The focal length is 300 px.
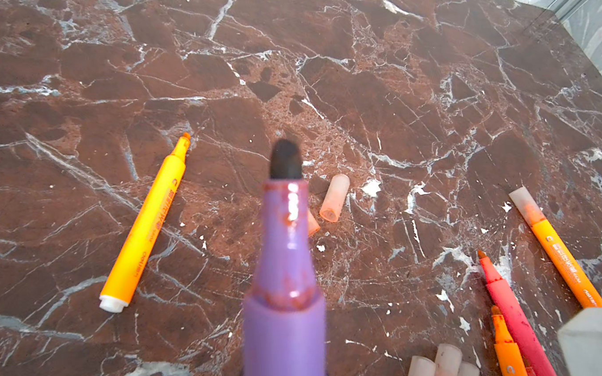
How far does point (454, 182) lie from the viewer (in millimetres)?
310

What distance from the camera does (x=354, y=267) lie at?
228 millimetres

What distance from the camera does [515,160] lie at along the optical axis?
0.362 metres

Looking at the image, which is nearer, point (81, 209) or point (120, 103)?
point (81, 209)

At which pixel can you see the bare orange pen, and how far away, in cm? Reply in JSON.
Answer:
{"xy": [148, 225], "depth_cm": 17.9}

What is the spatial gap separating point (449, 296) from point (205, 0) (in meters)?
0.350

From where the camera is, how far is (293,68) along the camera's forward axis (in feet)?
1.019

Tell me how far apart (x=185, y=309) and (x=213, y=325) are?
0.019 meters

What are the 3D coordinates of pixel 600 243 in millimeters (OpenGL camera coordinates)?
(327, -58, -342)

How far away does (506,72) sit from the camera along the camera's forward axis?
18.01 inches

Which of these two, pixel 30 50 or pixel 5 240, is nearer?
pixel 5 240

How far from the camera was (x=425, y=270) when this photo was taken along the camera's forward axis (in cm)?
24.9

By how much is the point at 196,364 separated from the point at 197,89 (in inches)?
7.88

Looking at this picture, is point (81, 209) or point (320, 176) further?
point (320, 176)

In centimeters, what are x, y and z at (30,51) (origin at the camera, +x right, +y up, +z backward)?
(-20.7, 9.7, -22.2)

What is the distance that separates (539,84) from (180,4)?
0.509 metres

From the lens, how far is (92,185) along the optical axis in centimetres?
19.2

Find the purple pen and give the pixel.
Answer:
(283, 330)

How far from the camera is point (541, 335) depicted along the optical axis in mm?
256
